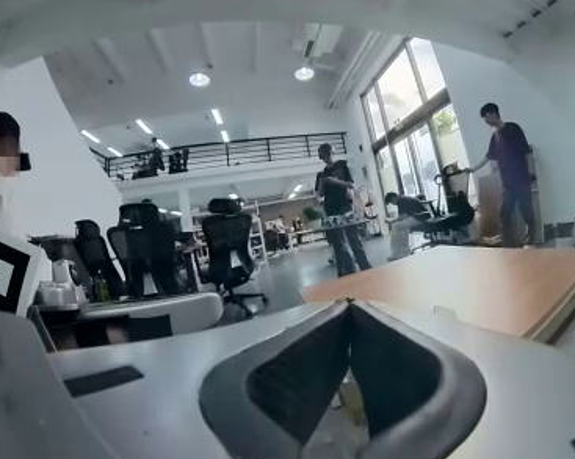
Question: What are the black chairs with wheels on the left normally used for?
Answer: They are normally used for sitting at a desk while working.

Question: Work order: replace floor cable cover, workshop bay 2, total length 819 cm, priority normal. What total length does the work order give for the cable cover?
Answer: 819 cm

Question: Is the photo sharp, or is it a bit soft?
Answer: It is a bit soft, with the finer details in the background blurred.

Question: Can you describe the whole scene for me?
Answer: This is a wide-angle view of a bright, high-ceilinged office with white walls, tall windows and a railed upper level. A dark gripper is in the foreground over a pale surface, next to a wooden tabletop. Several people are around the room, and black office chairs are on the left.

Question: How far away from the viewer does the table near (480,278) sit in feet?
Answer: 2.3

